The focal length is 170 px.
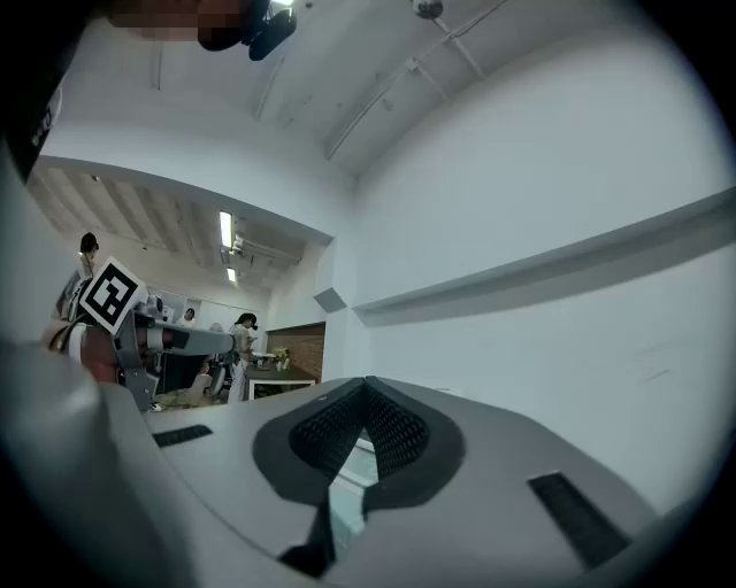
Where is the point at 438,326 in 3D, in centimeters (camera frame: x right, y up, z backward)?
(40.8, -19.3, -93.1)

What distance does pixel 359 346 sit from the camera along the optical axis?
1361 millimetres

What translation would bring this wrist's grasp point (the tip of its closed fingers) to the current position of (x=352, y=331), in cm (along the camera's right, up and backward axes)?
(-10.4, -25.5, -125.2)

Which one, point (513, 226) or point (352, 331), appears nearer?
point (513, 226)

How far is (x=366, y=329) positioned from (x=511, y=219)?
3.945 feet

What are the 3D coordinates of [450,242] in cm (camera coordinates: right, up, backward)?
(43.5, 25.9, -83.5)

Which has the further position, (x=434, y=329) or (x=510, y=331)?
(x=434, y=329)

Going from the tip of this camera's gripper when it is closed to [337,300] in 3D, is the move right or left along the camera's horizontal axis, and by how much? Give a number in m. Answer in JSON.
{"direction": "left", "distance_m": 0.234}

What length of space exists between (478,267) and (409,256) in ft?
1.435

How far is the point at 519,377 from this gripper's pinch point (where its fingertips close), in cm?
83.0

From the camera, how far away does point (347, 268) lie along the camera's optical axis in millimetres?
1504

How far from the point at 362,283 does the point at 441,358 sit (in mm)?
802

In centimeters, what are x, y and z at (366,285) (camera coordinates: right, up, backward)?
(-0.2, 5.7, -133.9)

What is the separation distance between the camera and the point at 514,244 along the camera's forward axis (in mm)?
576

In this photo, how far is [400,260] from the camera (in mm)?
1103

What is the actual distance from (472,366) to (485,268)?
466mm

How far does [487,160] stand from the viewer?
71.4 centimetres

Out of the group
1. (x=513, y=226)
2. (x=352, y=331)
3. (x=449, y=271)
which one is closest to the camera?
(x=513, y=226)

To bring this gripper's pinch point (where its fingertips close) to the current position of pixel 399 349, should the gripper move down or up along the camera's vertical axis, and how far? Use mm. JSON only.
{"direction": "down", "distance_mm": 320}

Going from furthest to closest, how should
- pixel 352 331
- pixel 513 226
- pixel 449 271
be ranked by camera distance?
pixel 352 331, pixel 449 271, pixel 513 226

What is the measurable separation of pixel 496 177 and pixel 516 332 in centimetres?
76.5

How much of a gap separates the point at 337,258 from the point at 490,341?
1.247 meters

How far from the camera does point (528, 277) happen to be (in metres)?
0.617

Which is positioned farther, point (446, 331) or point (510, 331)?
point (446, 331)

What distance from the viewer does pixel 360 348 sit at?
1360 mm

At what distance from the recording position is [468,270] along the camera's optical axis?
2.378 ft

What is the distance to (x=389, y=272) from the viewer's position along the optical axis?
1.162m
